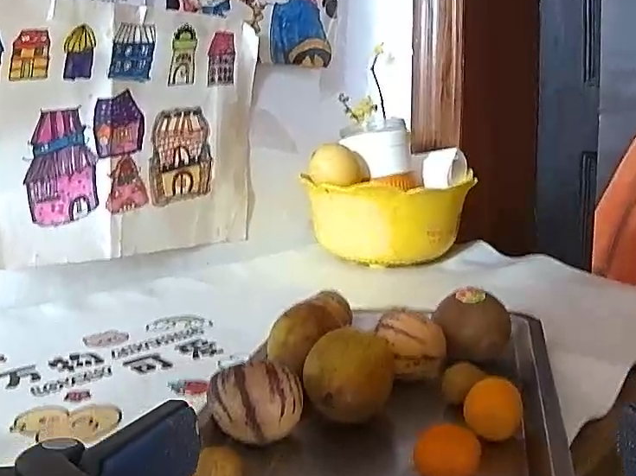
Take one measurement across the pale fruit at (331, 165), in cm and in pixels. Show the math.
True size ≈ 6.3 cm
Edges: (308, 165), (366, 165)
Size in pixels = 366 - 308 = 58 px
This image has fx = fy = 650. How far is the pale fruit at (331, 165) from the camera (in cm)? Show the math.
Depth = focal length · true size / size in pixels = 650 · 6.3 / 58 = 70.6 cm
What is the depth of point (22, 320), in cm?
51.4
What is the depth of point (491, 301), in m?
0.456
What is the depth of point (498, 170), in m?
0.929
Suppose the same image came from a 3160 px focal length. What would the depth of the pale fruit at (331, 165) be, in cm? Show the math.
Depth = focal length · true size / size in pixels = 3160 · 6.3 / 58 = 343.2 cm
